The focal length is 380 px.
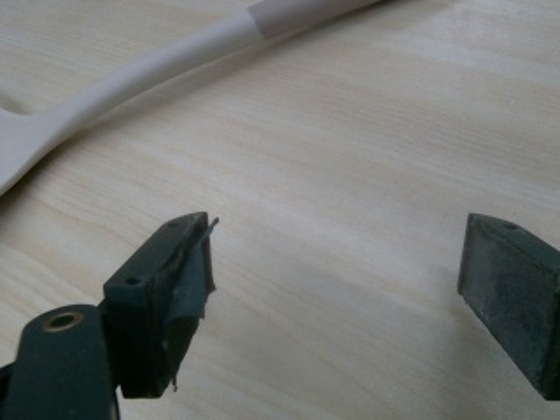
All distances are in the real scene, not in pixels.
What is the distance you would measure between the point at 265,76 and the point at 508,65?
0.098m

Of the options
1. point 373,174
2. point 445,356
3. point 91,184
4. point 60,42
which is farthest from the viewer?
point 60,42

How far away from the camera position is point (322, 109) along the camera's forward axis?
0.152m

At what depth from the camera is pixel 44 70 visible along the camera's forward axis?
0.643ft

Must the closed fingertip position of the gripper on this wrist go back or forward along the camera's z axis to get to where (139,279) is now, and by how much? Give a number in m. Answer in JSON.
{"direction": "back", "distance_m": 0.044}

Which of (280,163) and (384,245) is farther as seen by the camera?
(280,163)

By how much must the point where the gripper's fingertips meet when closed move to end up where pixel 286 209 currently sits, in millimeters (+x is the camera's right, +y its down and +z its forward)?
(-12, -9, 27)

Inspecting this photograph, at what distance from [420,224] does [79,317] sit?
10.3 centimetres

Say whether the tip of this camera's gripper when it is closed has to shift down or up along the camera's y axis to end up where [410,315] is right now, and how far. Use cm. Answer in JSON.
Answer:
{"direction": "down", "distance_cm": 2.5}

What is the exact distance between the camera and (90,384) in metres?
0.052

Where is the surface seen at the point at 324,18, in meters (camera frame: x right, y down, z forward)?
(0.020, -0.085, 0.166)

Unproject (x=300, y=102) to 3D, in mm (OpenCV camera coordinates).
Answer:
(9, -44, 156)

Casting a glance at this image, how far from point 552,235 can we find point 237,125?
4.74 inches

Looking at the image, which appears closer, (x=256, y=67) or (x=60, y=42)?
(x=256, y=67)

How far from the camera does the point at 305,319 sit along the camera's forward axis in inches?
4.86

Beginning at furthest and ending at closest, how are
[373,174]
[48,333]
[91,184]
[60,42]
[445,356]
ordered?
[60,42], [91,184], [373,174], [445,356], [48,333]

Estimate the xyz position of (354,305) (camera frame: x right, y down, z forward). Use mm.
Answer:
(24, 31, 122)

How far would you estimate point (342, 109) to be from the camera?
0.494 ft

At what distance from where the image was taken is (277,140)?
151 mm

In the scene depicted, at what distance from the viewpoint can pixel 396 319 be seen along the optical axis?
11.7 cm

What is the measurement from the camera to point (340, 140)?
5.70 inches

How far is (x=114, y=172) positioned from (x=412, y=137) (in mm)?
121

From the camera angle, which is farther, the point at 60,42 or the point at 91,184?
the point at 60,42

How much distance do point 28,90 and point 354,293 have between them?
0.185 meters

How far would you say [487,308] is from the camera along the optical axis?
8.4 cm

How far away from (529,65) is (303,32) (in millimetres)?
94

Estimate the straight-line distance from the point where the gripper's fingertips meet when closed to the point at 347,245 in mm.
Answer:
20
